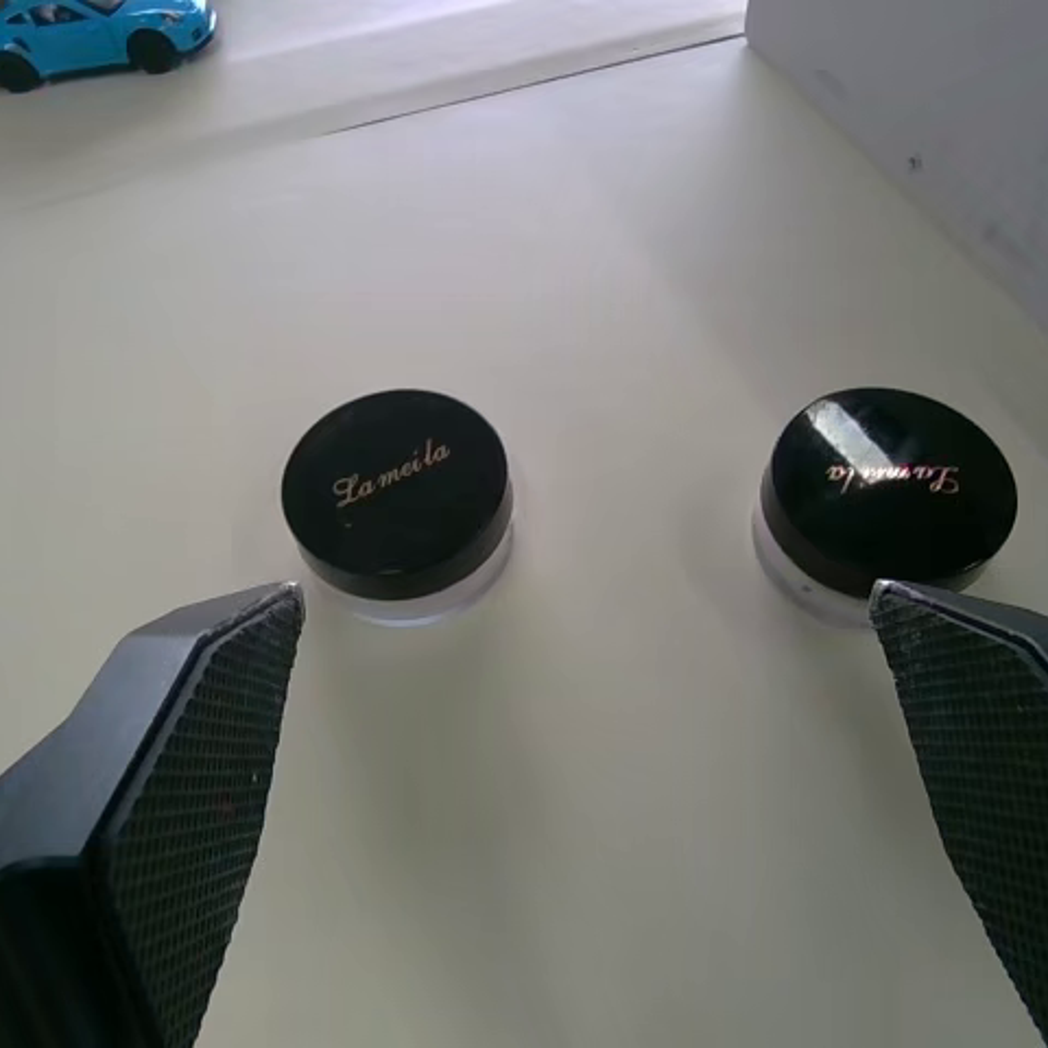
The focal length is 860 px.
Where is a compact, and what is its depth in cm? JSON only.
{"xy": [396, 485], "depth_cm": 18.7}
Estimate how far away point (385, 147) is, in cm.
30.9
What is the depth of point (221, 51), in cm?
35.7
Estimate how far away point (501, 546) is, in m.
0.198
